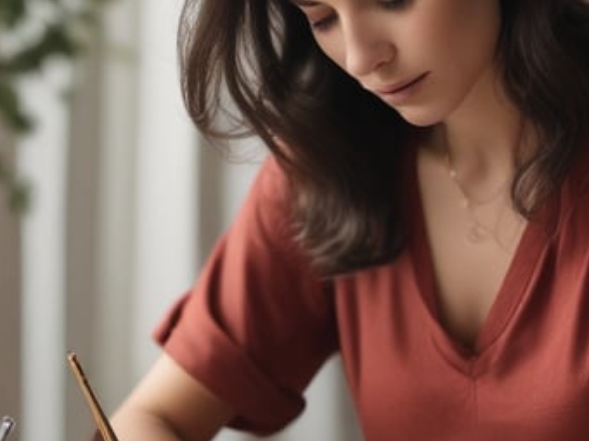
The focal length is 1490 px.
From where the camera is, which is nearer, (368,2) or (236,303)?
(368,2)

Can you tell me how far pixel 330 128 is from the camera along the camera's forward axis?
1462 mm

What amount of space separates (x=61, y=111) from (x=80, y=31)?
0.45 ft

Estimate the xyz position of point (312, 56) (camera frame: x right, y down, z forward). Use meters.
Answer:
(0.02, -0.16, 1.46)

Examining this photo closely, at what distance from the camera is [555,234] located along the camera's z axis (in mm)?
1338

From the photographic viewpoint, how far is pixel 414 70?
48.6 inches

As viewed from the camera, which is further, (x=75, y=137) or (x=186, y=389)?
(x=75, y=137)

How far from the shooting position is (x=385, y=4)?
1218 millimetres

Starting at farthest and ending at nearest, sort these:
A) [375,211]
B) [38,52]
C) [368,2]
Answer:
[38,52], [375,211], [368,2]

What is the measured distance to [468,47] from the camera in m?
1.26

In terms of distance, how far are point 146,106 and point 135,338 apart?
0.99ft

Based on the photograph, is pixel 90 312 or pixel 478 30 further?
pixel 90 312

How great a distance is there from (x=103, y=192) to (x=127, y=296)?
14 cm

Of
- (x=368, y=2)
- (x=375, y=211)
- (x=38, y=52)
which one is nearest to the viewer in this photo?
(x=368, y=2)

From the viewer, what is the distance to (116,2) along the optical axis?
1.95 meters

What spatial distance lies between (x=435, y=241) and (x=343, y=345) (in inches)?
5.8

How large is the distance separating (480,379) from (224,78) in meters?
0.37

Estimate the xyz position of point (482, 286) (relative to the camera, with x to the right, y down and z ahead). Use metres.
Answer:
(0.18, 0.06, 1.40)

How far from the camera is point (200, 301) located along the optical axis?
5.03 feet

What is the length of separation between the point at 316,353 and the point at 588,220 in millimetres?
372

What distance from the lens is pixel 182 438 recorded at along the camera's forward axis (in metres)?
1.48

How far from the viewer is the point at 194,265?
1910 millimetres

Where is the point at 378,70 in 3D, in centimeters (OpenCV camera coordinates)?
(7, -13, 123)
